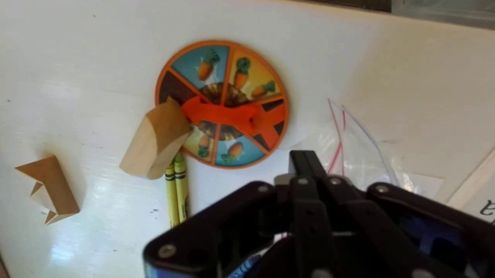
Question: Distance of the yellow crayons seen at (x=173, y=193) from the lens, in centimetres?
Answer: Roughly 23.6 cm.

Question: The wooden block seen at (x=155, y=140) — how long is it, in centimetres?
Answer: Roughly 6.2 cm.

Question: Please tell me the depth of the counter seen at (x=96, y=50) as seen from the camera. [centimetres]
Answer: Roughly 19.5 cm.

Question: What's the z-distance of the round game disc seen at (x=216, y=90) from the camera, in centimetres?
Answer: Roughly 19.4 cm.

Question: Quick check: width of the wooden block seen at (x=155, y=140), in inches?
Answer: Roughly 1.3 in.

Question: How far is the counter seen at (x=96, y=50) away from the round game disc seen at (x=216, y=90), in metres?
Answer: Roughly 0.087 m.

